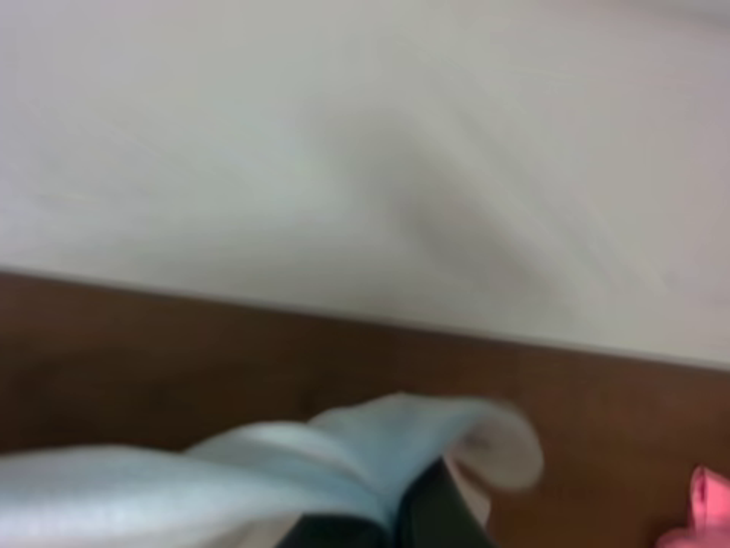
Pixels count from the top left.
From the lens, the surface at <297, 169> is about 35.9cm away.
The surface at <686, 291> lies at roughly 44.2cm from the camera.
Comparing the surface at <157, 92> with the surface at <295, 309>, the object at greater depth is the surface at <295, 309>.
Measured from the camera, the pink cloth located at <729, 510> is 44.6cm away.
